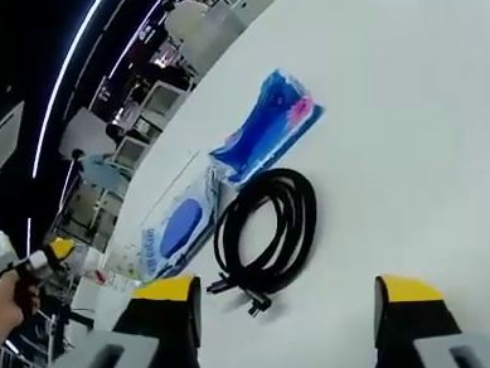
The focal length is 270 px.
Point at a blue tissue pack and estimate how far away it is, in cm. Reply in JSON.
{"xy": [285, 111], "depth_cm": 29.0}
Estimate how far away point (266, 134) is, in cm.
29.6
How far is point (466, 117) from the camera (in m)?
0.134
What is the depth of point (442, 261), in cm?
10.7
